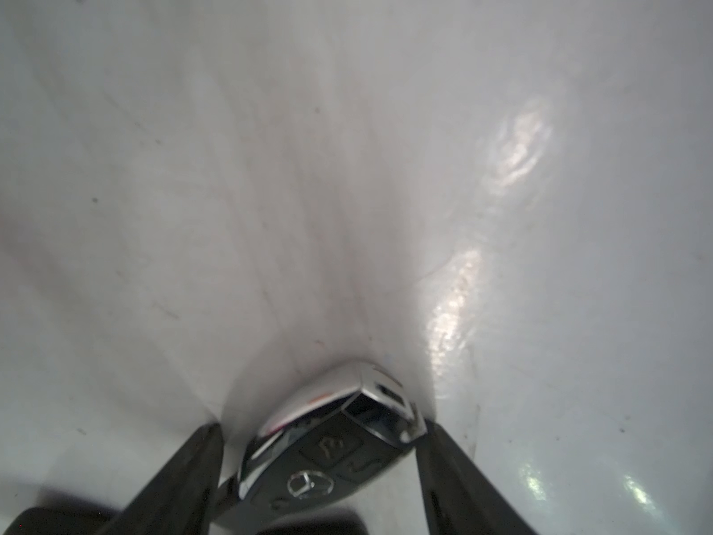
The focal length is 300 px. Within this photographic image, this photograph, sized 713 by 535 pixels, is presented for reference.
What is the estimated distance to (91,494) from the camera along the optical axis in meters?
0.099

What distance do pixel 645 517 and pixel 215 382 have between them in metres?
0.170

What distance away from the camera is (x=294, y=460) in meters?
0.075

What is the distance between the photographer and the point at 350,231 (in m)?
0.066

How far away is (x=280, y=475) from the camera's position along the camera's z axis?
77 millimetres

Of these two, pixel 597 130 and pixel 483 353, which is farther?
pixel 483 353

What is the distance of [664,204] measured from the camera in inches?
2.79

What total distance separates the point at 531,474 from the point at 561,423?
0.082 ft

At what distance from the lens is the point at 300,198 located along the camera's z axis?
0.061 meters

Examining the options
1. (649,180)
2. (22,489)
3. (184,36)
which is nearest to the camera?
(184,36)

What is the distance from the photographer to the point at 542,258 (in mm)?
74

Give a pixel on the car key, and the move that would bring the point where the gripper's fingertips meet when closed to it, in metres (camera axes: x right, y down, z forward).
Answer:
[330, 445], offset (0.004, -0.010, -0.021)

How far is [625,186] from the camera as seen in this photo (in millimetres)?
68

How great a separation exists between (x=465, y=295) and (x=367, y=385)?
31 mm

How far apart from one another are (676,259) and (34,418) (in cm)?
17.8

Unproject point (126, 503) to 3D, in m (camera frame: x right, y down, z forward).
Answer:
(-0.086, 0.082, 0.103)

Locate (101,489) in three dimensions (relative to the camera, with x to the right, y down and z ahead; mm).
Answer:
(-93, 75, 98)

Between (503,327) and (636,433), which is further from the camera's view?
(636,433)
